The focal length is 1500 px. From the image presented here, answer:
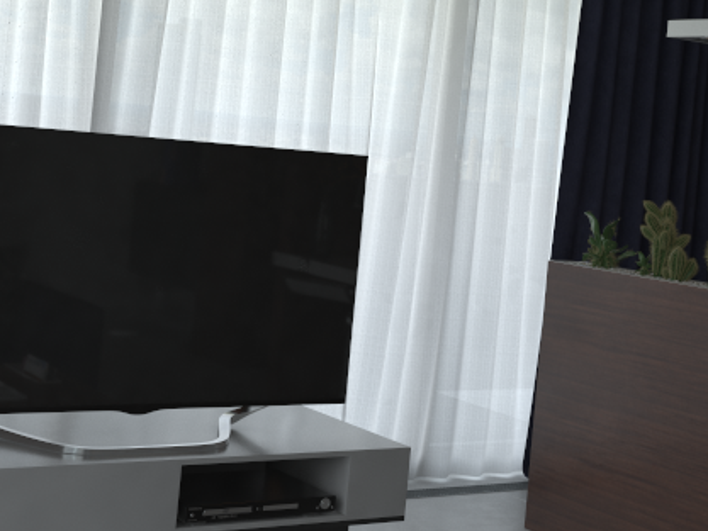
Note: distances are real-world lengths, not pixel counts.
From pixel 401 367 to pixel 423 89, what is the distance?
1.10 metres

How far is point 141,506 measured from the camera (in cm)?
381

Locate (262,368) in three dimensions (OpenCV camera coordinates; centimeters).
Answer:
(-24, 28, 417)

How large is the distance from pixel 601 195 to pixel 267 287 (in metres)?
2.55

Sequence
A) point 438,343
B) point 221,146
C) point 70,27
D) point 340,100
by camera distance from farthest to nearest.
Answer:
point 438,343, point 340,100, point 70,27, point 221,146

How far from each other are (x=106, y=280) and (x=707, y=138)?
141 inches

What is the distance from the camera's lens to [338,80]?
572 cm

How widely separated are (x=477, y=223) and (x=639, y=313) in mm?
1313

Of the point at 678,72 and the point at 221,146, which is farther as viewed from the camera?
the point at 678,72

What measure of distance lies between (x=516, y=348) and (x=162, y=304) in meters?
2.56

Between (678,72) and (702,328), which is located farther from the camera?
(678,72)

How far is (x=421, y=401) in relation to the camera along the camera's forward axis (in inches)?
238

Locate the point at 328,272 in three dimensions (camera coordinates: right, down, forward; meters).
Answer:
(-0.07, 0.02, 4.24)

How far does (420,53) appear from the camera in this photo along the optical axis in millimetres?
5823

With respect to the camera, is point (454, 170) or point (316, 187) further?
point (454, 170)

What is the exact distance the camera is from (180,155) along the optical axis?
3.98 m

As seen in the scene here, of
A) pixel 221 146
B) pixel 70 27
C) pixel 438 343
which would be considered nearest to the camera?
pixel 221 146

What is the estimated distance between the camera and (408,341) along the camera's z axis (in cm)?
605

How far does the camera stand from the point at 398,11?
5797mm

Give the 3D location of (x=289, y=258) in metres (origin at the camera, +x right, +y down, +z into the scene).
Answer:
(-0.17, -0.02, 4.18)

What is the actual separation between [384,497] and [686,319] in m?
1.23

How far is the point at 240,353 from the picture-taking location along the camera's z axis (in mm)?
4131

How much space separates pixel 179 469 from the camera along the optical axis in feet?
12.6
